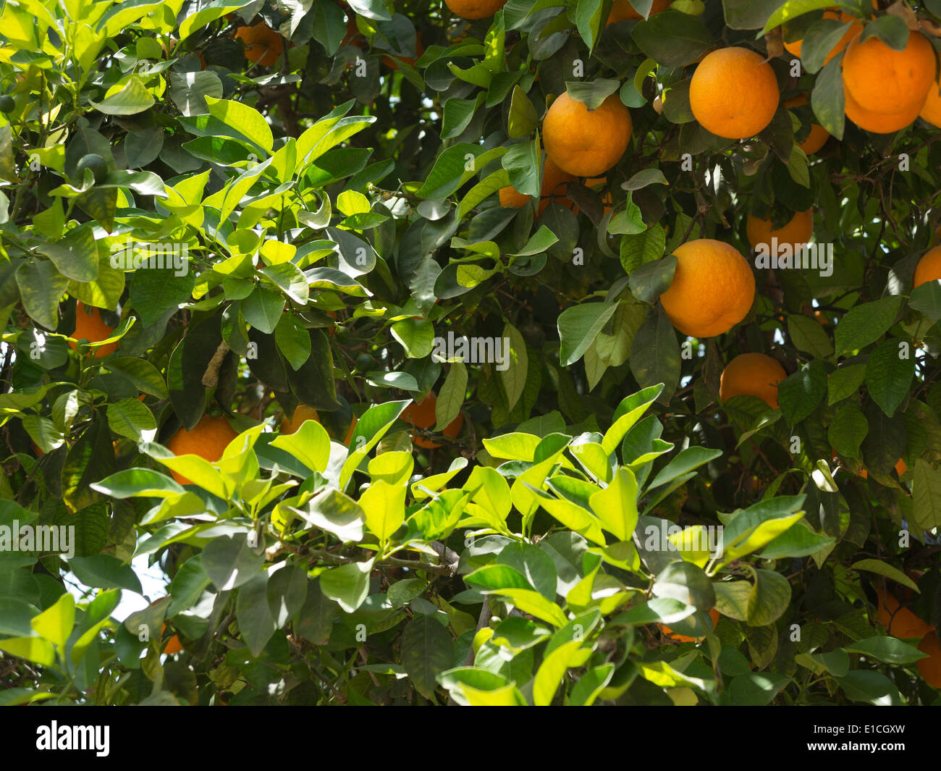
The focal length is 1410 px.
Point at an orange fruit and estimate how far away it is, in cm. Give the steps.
Pixel: (709, 288)
Opposite edges: (693, 336), (722, 241)
Size in pixels = √((722 - 693)² + (336 - 241)²) = 99 px
Actual size ≈ 7.4 cm
Depth = focal length · actual size / size in pixels = 1410 · 7.4 / 99 = 105.4 cm
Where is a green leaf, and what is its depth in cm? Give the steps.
Pixel: (656, 354)
Opposite edges: (658, 306), (661, 400)
Size in pixels = √((661 - 658)² + (400 - 306)²) = 94 px
Actual size ≈ 7.1 cm
Depth = focal length · actual size / size in pixels = 1410 · 7.1 / 94 = 106.5 cm
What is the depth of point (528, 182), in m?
1.037
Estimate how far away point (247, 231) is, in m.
0.970
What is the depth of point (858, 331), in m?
1.057
